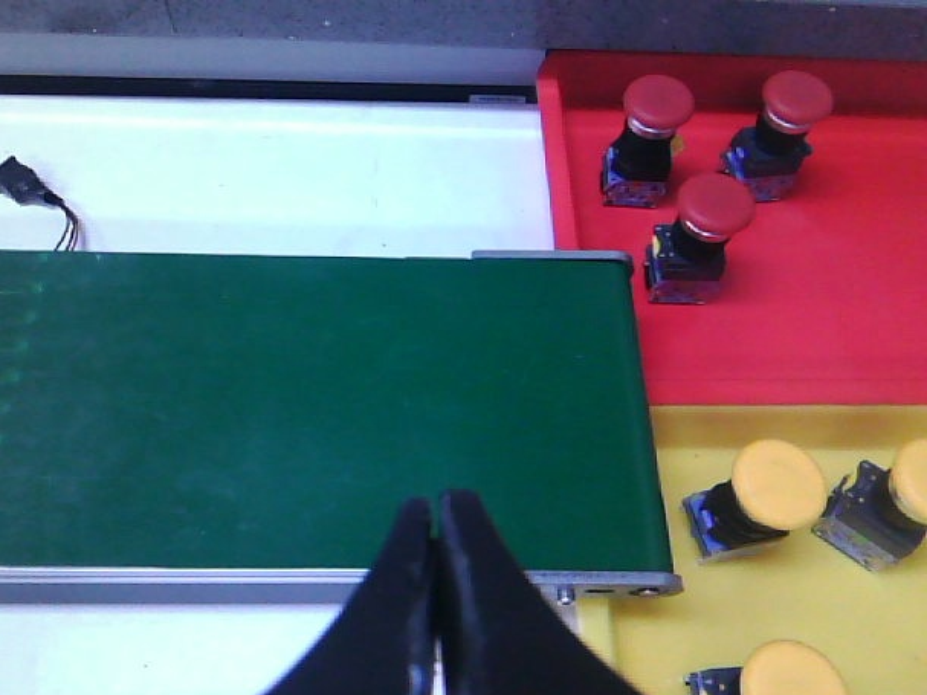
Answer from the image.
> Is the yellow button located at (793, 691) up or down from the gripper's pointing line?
down
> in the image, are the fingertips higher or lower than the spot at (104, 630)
Higher.
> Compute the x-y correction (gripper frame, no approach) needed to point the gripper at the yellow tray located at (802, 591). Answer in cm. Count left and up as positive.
(-17.0, -16.3)
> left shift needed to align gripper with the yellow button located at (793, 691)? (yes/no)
No.
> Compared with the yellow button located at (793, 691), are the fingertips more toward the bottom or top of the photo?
Top.
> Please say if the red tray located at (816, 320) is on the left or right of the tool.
right
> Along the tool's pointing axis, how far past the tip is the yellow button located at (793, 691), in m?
0.113
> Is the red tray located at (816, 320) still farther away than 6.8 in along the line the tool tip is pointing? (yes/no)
Yes.
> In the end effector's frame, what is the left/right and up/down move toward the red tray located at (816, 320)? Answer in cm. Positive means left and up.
(-21.2, -6.5)
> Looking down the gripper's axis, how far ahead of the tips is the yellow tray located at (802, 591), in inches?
7.9
